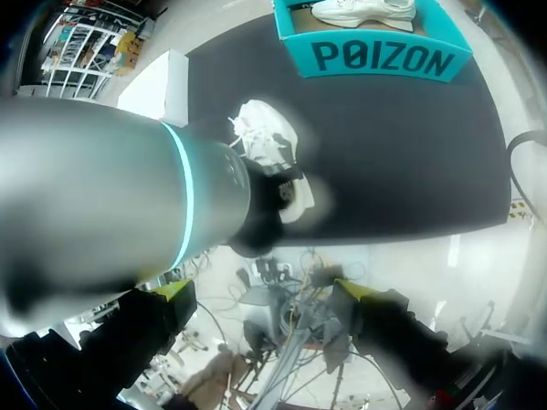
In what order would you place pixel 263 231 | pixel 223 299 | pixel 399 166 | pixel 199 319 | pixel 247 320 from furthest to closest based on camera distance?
pixel 199 319
pixel 223 299
pixel 247 320
pixel 399 166
pixel 263 231

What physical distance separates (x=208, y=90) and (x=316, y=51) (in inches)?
13.79

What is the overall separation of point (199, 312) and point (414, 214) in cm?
210.3

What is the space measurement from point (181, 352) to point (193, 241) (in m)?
3.238

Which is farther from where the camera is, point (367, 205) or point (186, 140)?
point (367, 205)

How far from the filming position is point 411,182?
338 millimetres

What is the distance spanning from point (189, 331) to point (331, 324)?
1.943 metres

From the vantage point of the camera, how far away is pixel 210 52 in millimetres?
470

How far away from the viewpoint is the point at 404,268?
992 mm

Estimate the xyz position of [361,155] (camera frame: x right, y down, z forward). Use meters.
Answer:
(0.188, -0.106, 0.374)

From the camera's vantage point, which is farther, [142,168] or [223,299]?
[223,299]

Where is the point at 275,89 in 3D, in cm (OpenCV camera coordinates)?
(0.7, -28.6, 42.0)

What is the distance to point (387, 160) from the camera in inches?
13.90

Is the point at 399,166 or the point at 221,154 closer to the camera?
the point at 221,154

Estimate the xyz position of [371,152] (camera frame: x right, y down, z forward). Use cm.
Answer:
(20.9, -11.4, 36.4)

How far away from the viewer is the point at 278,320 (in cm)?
107.5

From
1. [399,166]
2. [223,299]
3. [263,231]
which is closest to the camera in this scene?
[263,231]

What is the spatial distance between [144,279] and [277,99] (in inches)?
18.23

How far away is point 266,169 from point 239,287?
56.59 inches

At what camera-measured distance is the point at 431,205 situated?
324 mm

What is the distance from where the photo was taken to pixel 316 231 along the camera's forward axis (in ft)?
1.412

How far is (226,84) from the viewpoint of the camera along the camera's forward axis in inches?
18.30

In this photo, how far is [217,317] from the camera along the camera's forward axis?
1631 mm
